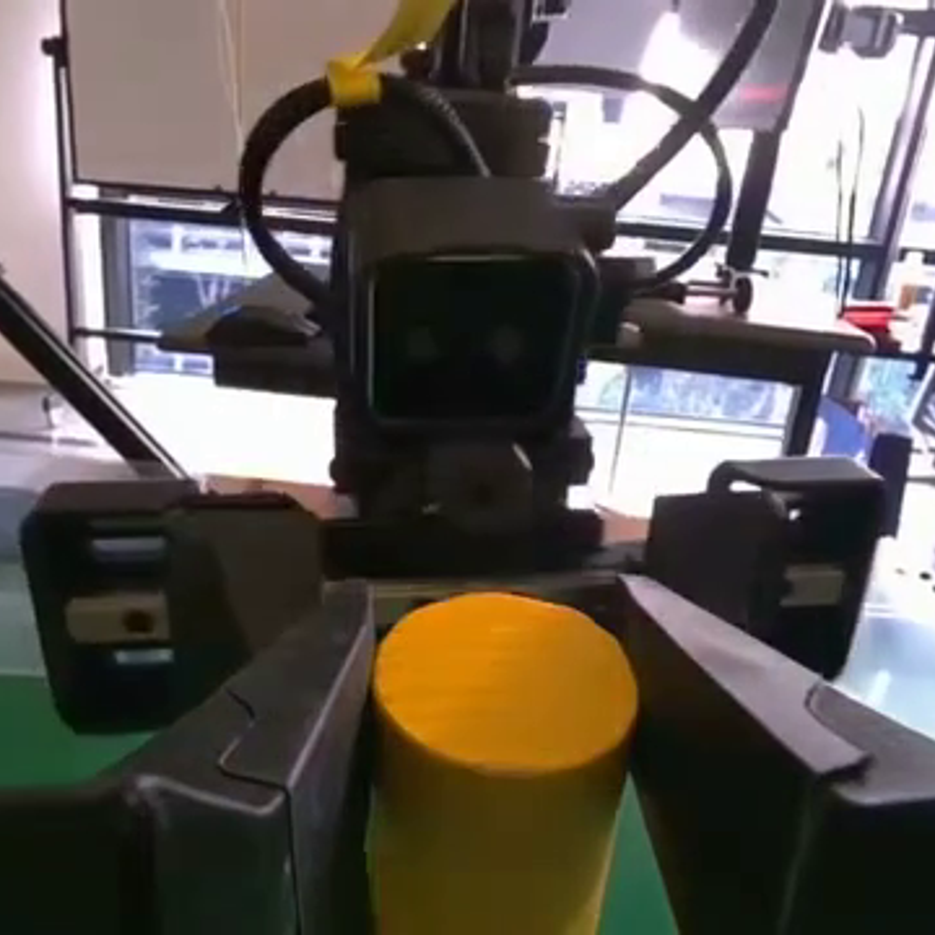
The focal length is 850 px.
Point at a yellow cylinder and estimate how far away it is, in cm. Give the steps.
Pixel: (502, 754)
Edges: (376, 760), (625, 771)
Size in the image = sqrt((625 - 376)**2 + (771 - 760)**2) = 249 px
Real size ~ 2.6 cm
Depth = focal length * real size / size in the image = 850 * 2.6 / 249 = 8.9 cm
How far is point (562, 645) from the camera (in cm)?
9.8
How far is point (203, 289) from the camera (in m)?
3.266
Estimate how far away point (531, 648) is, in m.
0.097
